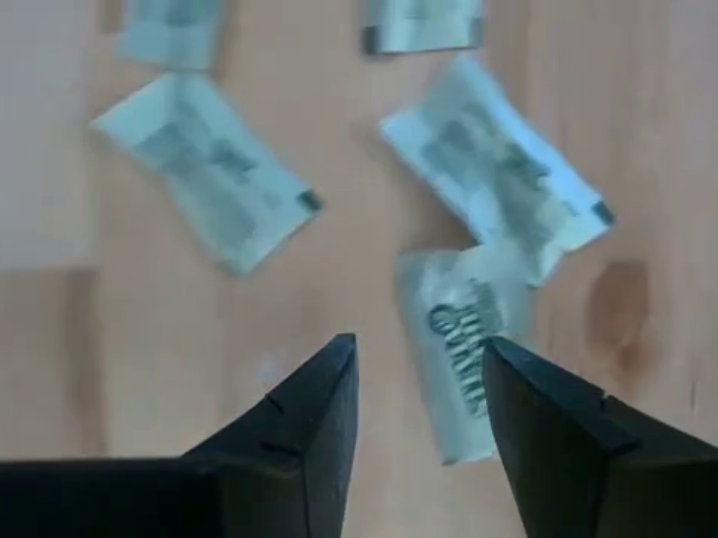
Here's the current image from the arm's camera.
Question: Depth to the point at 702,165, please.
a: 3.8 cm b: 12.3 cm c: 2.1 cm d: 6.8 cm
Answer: b: 12.3 cm

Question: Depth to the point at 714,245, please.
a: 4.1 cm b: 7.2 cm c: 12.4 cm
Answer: c: 12.4 cm

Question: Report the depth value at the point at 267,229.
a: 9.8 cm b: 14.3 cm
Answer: b: 14.3 cm

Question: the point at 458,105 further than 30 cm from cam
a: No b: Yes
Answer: a: No

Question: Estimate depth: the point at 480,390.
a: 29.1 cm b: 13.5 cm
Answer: b: 13.5 cm

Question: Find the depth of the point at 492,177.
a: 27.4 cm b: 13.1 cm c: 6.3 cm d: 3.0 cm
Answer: b: 13.1 cm

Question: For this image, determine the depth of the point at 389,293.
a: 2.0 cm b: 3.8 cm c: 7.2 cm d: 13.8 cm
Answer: d: 13.8 cm

